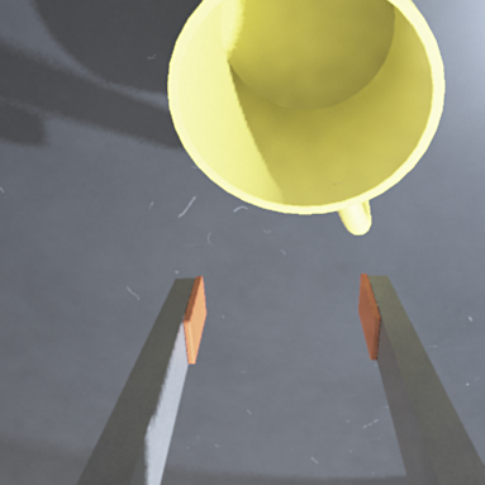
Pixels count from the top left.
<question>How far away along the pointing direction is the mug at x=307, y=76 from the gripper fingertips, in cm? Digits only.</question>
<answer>8.3</answer>
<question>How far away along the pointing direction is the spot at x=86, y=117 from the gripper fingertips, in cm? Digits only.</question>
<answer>10.1</answer>
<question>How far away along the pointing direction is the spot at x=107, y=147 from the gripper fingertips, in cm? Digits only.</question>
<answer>10.5</answer>
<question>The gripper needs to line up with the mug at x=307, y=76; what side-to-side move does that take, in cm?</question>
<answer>right 1.3</answer>
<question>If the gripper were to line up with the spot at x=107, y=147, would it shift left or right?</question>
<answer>left</answer>
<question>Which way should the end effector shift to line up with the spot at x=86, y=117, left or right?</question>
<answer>left</answer>
